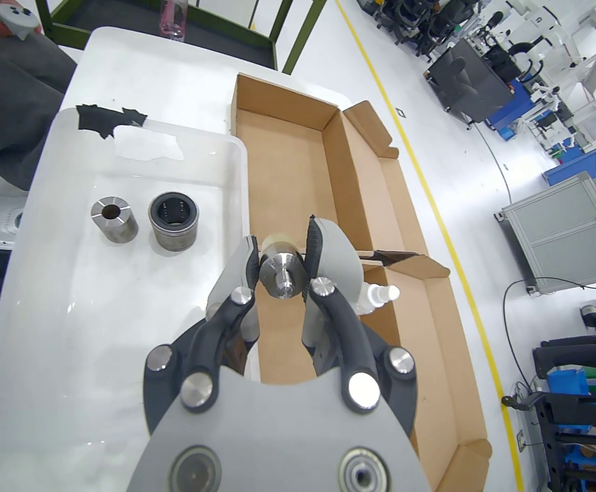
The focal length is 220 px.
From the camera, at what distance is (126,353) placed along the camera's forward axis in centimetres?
24.1

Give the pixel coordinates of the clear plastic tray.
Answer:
(71, 303)

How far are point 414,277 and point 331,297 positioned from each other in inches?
16.49

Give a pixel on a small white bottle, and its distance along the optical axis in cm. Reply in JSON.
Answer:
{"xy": [379, 294], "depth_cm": 24.3}

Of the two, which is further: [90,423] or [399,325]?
[399,325]

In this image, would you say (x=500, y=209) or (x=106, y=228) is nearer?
(x=106, y=228)

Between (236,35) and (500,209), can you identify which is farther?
(500,209)

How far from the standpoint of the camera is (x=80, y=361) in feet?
0.729

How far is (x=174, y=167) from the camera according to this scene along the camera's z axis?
12.13 inches

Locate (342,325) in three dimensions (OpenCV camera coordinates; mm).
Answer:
(18, 30, 75)

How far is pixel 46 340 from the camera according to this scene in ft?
0.697

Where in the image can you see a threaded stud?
[277, 275]

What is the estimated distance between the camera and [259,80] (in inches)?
15.26

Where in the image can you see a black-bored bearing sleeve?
(174, 220)

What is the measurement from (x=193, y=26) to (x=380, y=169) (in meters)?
0.827

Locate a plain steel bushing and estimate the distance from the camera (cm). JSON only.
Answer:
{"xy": [115, 220], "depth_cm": 23.8}

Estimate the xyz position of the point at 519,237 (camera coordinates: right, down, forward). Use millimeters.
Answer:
(2329, -12, 2086)

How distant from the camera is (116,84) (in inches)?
13.81

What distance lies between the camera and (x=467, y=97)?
2616mm

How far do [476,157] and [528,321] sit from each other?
6.551 ft

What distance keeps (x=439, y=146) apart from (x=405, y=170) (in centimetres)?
91.4

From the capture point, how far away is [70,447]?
0.630ft
